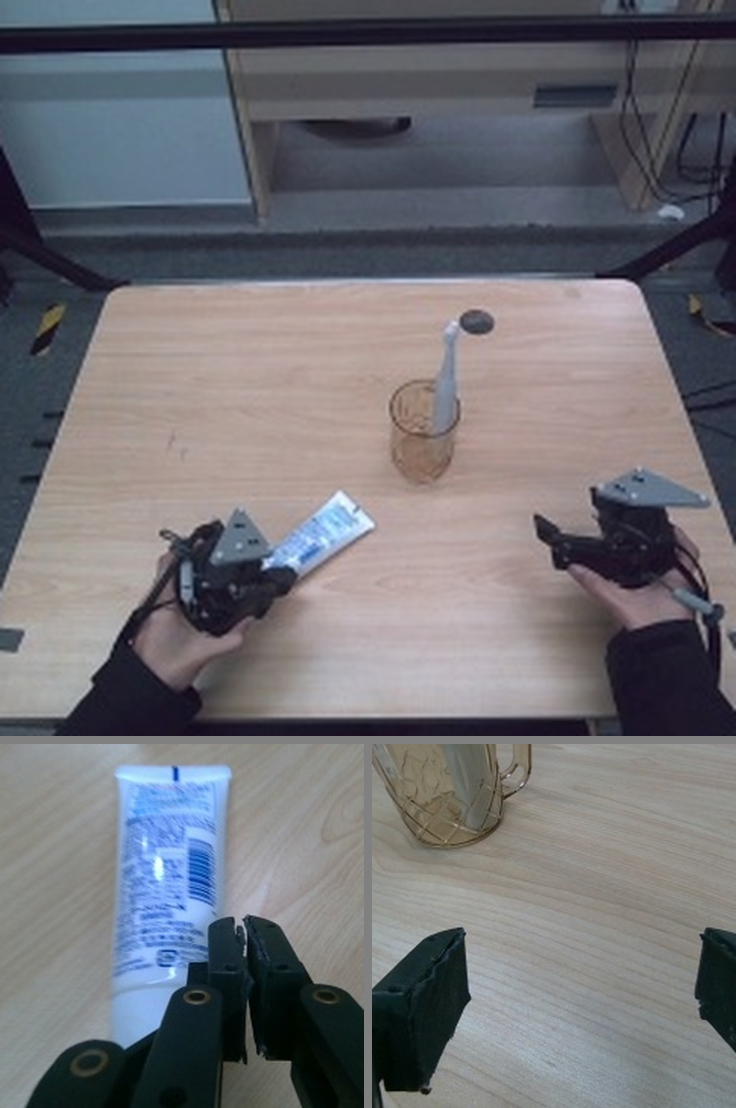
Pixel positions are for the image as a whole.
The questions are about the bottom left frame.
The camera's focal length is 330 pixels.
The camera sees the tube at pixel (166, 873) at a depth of 12 centimeters.
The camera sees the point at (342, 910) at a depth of 15 centimeters.
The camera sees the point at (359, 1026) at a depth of 6 centimeters.
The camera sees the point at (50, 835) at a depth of 17 centimeters.
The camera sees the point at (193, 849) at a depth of 13 centimeters.
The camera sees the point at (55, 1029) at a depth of 14 centimeters.
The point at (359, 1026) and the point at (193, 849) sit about 9 centimeters from each other.
